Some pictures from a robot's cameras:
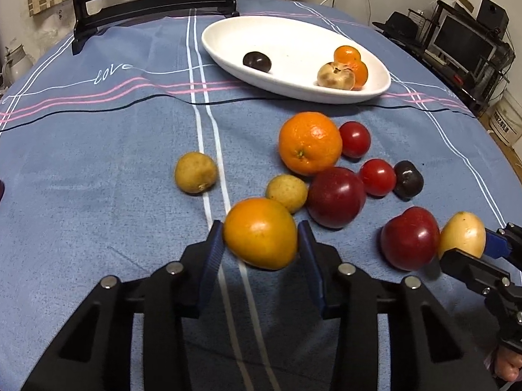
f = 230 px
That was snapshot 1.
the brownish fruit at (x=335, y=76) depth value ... 213 millimetres
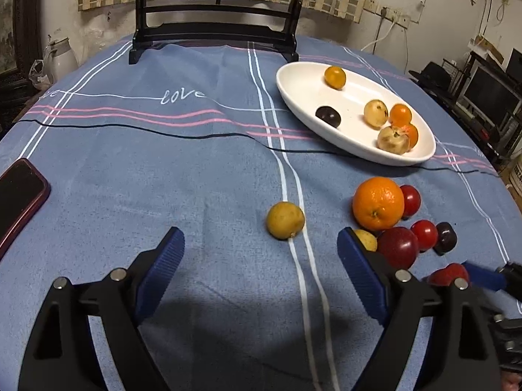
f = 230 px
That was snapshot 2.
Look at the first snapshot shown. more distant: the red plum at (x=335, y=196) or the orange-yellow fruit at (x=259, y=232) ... the red plum
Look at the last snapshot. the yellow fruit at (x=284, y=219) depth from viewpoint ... 151 millimetres
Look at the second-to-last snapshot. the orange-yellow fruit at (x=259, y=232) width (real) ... 37 millimetres
